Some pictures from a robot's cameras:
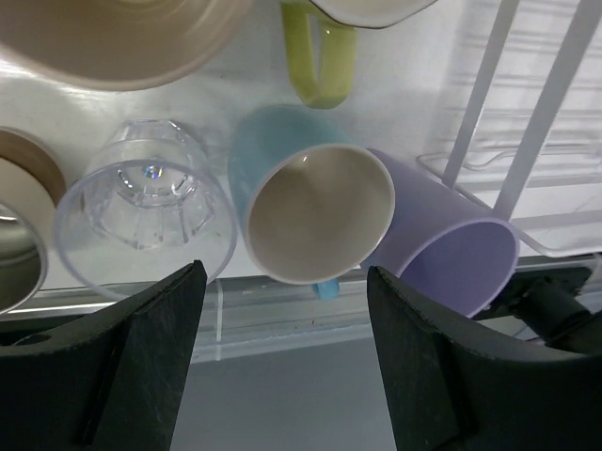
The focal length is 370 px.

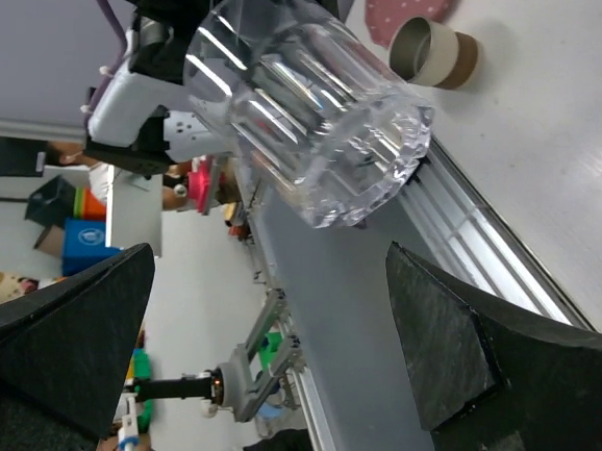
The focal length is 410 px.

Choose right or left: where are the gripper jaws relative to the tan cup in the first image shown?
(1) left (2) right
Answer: (2) right
